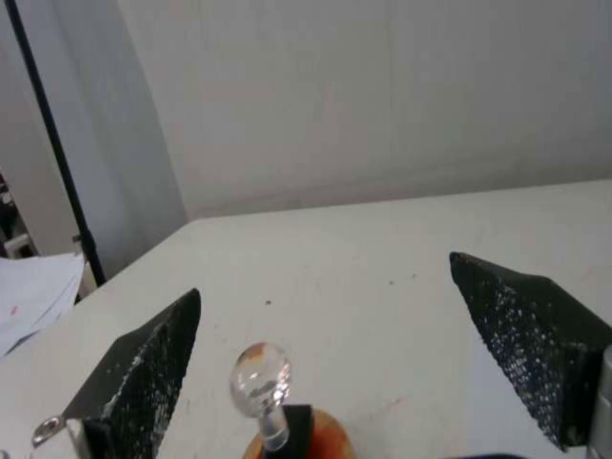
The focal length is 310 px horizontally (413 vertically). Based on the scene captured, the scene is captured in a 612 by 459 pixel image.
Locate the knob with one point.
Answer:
[260, 382]

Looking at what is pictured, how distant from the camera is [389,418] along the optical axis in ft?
0.643

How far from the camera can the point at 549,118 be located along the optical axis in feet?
1.105

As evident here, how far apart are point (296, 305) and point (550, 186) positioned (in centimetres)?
31.4

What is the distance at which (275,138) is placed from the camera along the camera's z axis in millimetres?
500

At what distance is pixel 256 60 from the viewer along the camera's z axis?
470mm

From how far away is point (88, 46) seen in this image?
0.661 meters

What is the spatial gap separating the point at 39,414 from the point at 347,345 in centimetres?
29.3

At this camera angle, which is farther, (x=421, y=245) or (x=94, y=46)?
(x=94, y=46)

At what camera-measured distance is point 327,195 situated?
1.611ft

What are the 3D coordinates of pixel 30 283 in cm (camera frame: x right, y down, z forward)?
(-55.2, 7.8, 61.2)

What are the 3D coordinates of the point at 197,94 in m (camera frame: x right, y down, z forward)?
(-0.194, -0.184, 0.549)

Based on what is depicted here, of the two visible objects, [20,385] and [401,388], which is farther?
[20,385]

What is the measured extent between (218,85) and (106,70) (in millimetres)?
324

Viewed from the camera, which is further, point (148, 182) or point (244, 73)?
point (148, 182)

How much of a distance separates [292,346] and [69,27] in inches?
30.04

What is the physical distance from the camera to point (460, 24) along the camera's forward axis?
34.3cm

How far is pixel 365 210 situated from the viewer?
17.57 inches
